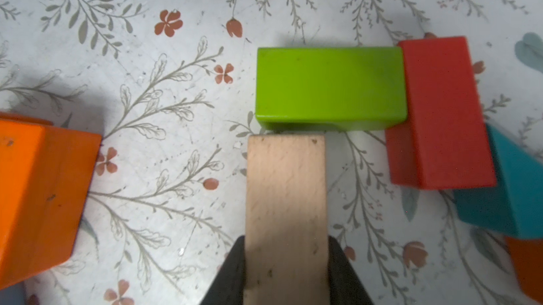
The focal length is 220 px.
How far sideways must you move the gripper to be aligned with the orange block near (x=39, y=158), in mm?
It's 101 mm to the left.
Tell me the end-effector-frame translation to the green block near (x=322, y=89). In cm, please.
It's 1.3 cm to the right, 5.9 cm up and 2.4 cm forward.
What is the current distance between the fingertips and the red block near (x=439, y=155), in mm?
70 mm from the fingertips.
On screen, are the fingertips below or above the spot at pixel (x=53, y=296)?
The fingertips appear above the spot at pixel (x=53, y=296) in the camera image.
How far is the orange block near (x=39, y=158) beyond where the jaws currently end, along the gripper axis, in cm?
Close to 1.1 cm.
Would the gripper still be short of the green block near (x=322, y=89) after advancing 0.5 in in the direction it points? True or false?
true
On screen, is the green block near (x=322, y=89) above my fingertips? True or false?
True.
